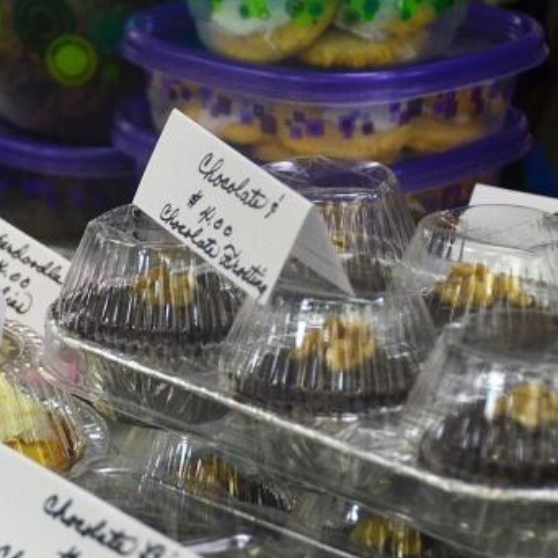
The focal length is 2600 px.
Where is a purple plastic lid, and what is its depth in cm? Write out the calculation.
Pixel: (407, 170)
Edges: (113, 134), (521, 157)
Size in the image = √((521 − 113)² + (157 − 134)²) = 409 px
Physical size ≈ 16.8 cm
Distance = focal length × physical size / size in the image = 2600 × 16.8 / 409 = 106.8 cm
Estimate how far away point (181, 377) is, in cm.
81.8
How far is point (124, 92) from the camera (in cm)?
119.5
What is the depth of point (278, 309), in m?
0.81
